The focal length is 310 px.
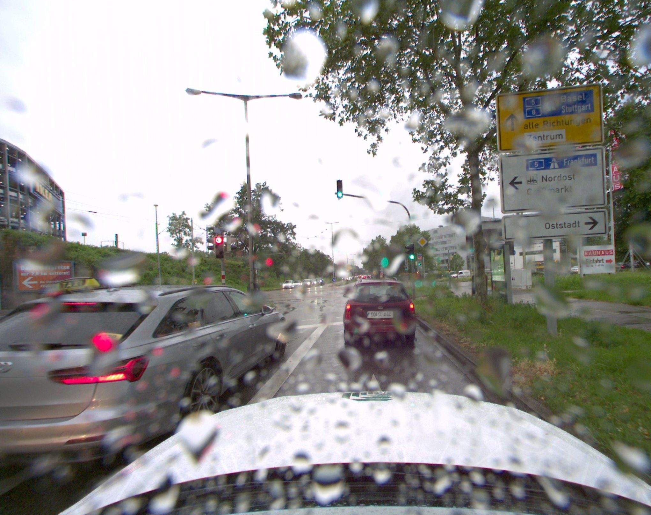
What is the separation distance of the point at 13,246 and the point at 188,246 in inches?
763

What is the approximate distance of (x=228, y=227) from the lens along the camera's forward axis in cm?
5963

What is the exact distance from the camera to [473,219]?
6156 millimetres

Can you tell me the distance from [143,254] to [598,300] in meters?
51.7

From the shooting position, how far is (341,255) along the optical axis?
21.7ft

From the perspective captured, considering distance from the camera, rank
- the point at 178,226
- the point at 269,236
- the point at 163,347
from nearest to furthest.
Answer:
the point at 163,347, the point at 178,226, the point at 269,236

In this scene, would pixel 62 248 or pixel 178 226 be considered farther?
pixel 178 226

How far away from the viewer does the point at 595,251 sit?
64.6 ft

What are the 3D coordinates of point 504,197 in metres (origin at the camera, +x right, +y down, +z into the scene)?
(3.59, -1.19, 5.84)

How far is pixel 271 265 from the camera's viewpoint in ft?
196

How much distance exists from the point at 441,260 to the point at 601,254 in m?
21.6

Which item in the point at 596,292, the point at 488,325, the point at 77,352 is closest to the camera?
the point at 77,352

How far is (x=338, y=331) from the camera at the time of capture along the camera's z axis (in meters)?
6.40

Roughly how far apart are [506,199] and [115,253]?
1840 inches

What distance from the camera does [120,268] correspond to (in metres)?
37.4

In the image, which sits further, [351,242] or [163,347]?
[351,242]

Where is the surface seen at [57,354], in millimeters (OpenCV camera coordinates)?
(-1922, 703, 2479)

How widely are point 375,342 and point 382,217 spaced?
1084cm

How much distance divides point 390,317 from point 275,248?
59134 mm

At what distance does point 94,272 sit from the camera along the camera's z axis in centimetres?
3396

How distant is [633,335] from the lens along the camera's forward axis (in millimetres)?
4751

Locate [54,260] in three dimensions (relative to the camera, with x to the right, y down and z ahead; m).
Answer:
(-25.25, 0.37, 32.74)
